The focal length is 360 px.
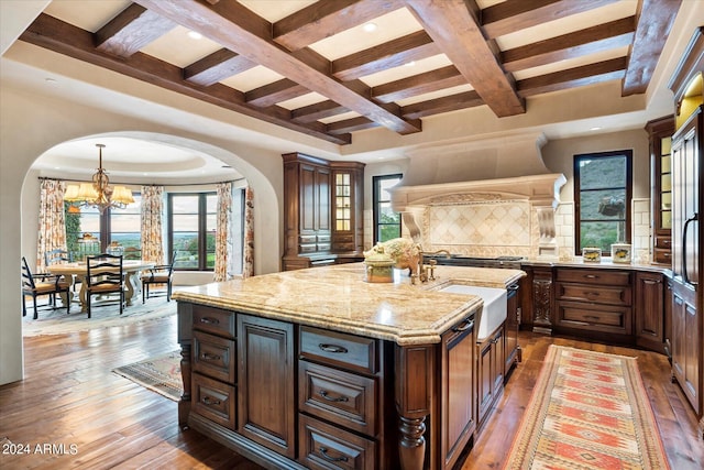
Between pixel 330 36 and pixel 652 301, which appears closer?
pixel 330 36

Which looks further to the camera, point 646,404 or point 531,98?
point 531,98

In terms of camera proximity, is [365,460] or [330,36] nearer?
[365,460]

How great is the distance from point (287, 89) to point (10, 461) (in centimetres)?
343

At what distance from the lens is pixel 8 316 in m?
2.98

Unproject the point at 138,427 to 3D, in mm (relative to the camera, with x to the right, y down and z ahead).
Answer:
(-1404, 1263, 2369)

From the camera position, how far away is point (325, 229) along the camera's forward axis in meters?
6.21

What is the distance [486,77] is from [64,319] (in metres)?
6.34

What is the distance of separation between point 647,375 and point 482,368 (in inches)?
81.0

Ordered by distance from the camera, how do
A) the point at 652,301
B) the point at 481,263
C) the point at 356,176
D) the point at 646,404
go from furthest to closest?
the point at 356,176 → the point at 481,263 → the point at 652,301 → the point at 646,404

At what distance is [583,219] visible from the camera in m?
4.78

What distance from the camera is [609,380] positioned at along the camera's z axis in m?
3.07

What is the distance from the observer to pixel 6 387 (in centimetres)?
294

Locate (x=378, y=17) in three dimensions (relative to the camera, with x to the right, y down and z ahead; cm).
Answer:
(18, -143, 237)

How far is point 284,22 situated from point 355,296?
6.41 ft

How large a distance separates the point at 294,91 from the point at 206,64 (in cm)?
86

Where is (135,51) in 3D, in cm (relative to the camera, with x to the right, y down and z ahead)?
(-171, -145, 285)

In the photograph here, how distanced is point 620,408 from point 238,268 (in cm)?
695

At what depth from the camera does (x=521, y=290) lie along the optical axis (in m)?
4.58

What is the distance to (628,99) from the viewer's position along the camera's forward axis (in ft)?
12.3

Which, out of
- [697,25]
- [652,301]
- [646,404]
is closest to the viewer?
[697,25]

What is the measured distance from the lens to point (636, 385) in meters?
2.95

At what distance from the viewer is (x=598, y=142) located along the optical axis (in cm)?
462
